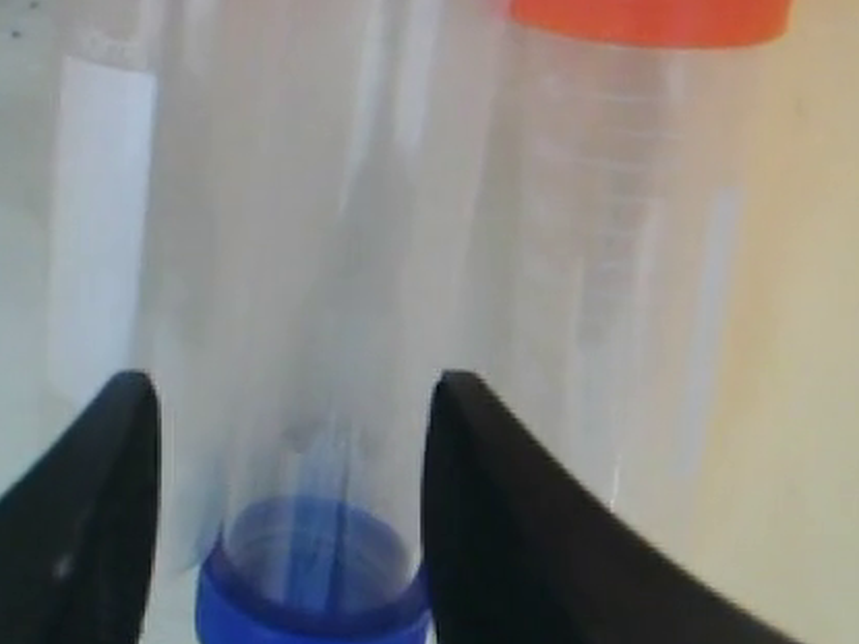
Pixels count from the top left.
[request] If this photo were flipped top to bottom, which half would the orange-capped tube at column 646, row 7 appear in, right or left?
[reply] Right.
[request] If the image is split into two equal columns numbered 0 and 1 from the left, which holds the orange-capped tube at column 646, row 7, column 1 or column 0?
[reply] Column 1.
